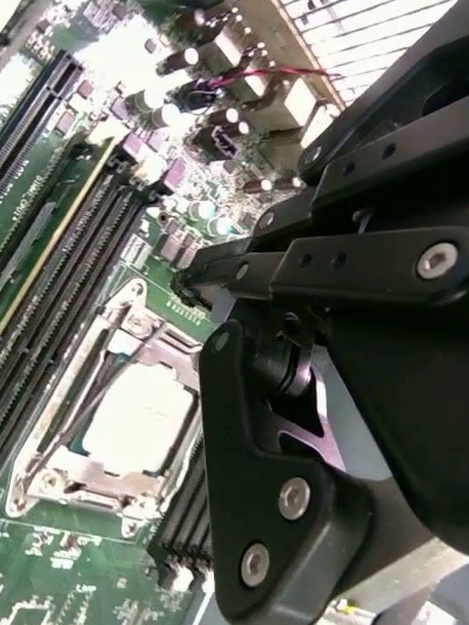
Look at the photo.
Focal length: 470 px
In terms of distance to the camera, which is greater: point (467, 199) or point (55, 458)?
Point (55, 458)
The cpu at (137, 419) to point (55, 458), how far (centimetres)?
Roughly 3.6 centimetres
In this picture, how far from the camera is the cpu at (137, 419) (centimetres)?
Roughly 19.7 centimetres
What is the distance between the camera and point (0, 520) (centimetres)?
Roughly 17.3 centimetres
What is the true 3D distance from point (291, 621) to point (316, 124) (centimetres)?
Roughly 19.5 centimetres
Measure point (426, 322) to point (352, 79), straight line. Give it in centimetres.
Roughly 16.3 centimetres
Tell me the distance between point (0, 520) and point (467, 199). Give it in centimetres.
Roughly 18.6 centimetres
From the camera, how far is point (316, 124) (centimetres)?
Roughly 21.0 centimetres
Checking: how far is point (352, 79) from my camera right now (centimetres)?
Roughly 19.5 centimetres
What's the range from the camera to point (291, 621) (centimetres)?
Roughly 6.9 centimetres
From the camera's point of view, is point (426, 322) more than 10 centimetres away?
No
